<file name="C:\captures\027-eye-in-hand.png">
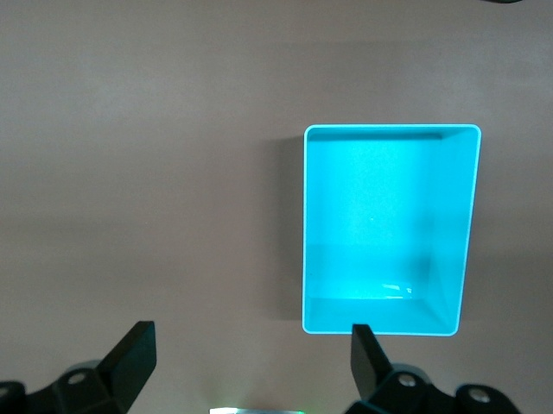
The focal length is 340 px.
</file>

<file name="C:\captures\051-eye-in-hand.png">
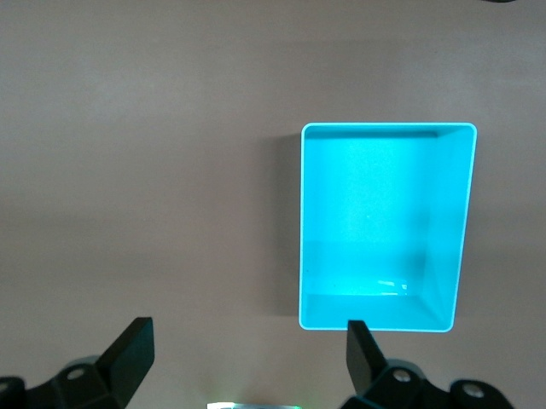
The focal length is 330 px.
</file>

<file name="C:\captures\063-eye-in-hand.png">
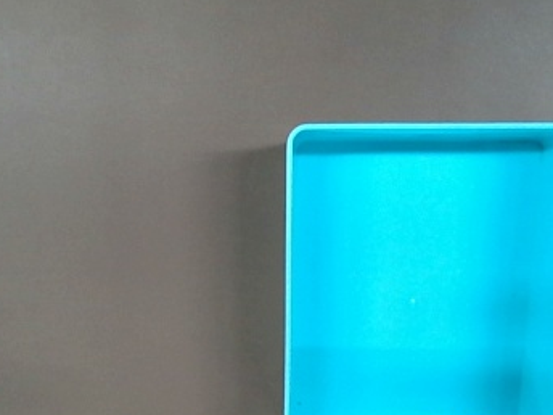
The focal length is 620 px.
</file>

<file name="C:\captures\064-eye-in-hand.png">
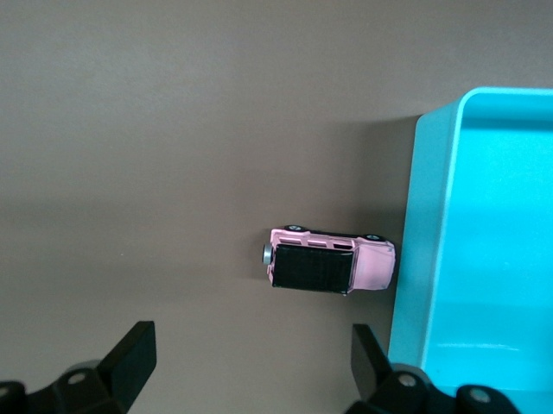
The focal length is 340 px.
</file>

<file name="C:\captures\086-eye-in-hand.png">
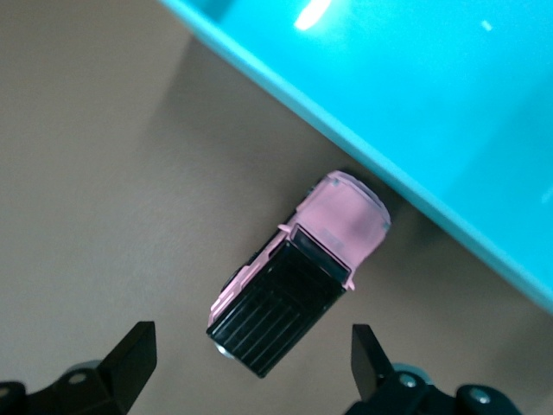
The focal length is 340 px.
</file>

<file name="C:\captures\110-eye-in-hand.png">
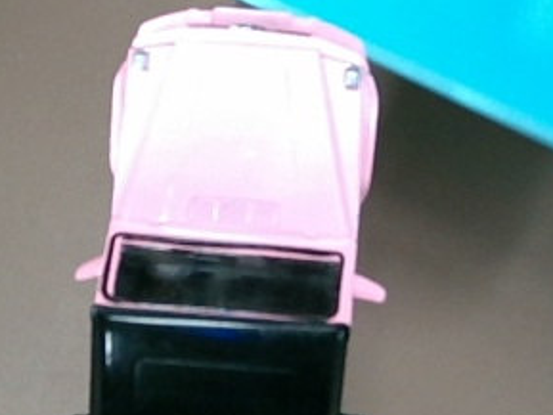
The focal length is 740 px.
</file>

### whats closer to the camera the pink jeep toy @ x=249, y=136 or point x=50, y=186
the pink jeep toy @ x=249, y=136

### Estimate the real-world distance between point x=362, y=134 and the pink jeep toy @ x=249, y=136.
2.4cm

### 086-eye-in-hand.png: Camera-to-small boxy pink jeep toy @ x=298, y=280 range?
17.6cm

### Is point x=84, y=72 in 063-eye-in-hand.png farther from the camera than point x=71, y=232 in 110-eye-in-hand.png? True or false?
true

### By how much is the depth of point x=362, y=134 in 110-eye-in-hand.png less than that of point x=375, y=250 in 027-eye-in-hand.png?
42.1cm

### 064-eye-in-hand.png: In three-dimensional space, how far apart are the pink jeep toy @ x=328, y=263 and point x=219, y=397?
20.3cm

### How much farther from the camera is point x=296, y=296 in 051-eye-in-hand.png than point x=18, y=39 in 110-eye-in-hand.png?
29.2cm

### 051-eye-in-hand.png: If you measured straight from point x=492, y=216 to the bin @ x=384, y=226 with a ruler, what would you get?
17.8cm

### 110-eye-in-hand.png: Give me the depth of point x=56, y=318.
31.2cm

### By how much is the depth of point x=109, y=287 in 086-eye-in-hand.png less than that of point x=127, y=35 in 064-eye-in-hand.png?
6.1cm

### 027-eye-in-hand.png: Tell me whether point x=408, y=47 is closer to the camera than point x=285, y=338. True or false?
true

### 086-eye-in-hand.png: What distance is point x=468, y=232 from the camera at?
16.7cm

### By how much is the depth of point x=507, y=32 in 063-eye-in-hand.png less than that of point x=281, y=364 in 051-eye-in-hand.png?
8.3cm

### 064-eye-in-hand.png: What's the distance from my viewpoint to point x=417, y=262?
27.1cm

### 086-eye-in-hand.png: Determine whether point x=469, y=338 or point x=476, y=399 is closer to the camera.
point x=476, y=399

